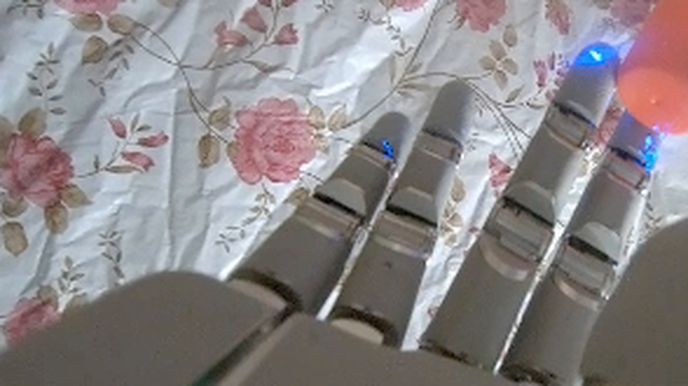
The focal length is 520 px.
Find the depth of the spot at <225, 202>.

Somewhere near 56.1 cm.

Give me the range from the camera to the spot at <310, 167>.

Roughly 57.0 cm.

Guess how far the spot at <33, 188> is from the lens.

Close to 55.2 cm.

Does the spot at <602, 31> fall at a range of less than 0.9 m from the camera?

yes

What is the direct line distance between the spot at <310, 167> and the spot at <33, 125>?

22.2 cm

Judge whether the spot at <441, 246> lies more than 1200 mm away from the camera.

no

